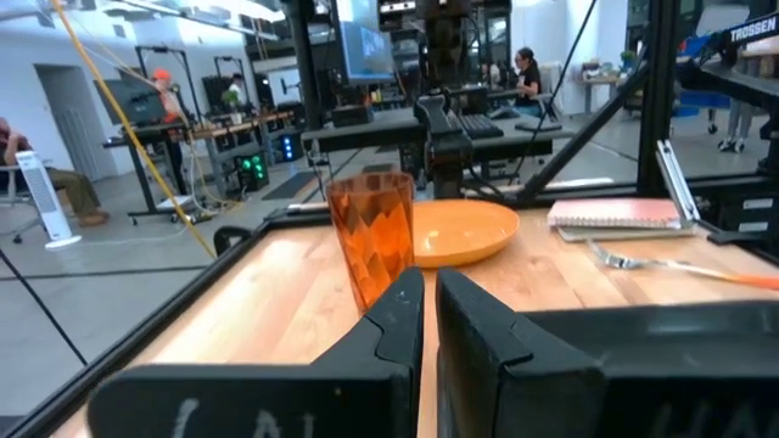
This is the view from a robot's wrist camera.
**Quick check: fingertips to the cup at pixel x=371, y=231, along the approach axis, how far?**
24.9 cm.

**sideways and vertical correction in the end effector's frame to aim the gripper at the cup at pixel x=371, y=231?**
Left: 3.1 cm, down: 7.9 cm.

